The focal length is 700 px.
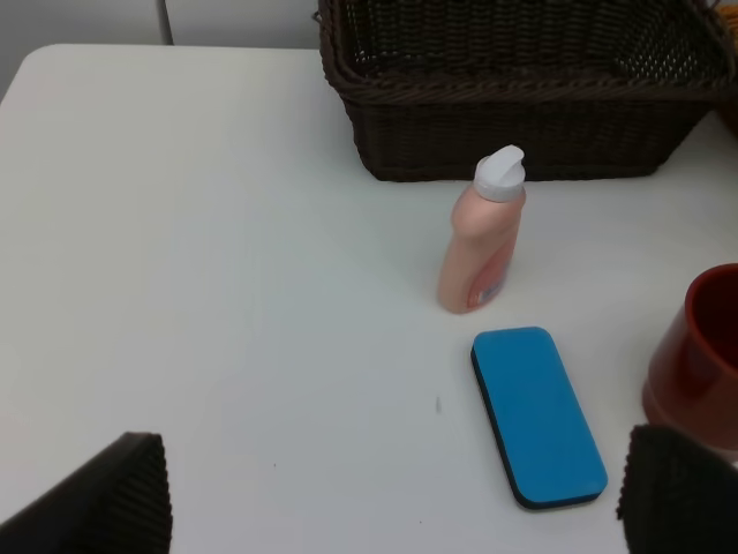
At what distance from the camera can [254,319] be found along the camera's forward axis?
0.463m

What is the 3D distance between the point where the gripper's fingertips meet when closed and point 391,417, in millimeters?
305

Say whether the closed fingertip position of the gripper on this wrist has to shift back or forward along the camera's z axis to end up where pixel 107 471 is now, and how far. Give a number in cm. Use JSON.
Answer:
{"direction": "back", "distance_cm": 2.1}

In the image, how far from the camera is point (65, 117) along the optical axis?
582 millimetres

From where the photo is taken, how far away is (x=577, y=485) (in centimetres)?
39.2

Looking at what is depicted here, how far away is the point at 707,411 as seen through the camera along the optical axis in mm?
378

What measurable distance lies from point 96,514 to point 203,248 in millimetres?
417

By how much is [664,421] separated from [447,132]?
243mm

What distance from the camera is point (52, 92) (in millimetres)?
601

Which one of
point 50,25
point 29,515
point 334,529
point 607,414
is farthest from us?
point 50,25

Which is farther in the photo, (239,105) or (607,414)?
(239,105)

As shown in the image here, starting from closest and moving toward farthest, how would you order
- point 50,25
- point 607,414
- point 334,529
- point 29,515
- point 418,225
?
1. point 29,515
2. point 334,529
3. point 607,414
4. point 418,225
5. point 50,25

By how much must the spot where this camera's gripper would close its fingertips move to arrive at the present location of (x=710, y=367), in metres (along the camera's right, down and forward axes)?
(0.167, 0.014, 0.234)

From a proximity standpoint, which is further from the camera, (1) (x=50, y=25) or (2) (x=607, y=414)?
(1) (x=50, y=25)

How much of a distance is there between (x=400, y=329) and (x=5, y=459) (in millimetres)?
244

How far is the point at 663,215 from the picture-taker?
22.01 inches

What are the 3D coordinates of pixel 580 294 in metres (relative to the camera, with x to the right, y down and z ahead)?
(0.146, 0.010, 0.500)

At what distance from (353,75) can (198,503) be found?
28.4 cm

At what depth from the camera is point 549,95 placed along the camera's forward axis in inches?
18.68

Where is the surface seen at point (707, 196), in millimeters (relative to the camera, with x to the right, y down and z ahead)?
(271, -69, 577)

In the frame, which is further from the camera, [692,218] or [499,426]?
[692,218]

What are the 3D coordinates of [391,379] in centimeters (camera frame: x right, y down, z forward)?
(1.0, 6.2, 44.2)

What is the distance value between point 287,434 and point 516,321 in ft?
0.573

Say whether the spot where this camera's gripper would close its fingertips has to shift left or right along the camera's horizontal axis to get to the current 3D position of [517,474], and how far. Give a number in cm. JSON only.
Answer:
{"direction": "right", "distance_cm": 7.6}

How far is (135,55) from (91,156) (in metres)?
0.143

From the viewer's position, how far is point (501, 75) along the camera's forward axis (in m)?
0.658

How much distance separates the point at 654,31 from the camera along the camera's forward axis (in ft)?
2.024
